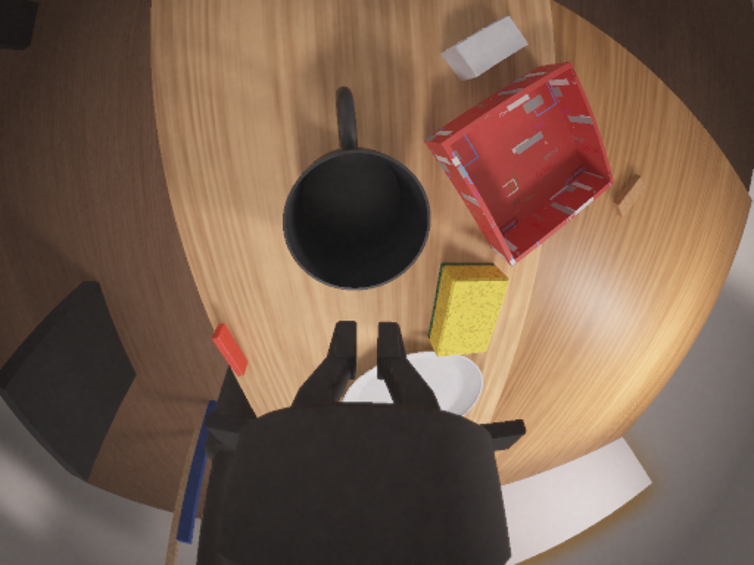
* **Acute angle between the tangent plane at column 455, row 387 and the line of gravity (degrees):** 89 deg
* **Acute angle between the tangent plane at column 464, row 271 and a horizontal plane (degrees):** 90 deg
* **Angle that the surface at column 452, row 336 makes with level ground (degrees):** 0 deg
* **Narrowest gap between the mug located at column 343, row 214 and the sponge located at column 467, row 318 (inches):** 2.4 inches
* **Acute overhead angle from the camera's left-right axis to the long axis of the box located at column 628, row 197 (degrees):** 48 deg
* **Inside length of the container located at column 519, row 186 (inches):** 5.1 inches
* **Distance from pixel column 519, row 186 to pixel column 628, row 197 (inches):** 6.6 inches
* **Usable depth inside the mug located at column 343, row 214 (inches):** 2.6 inches
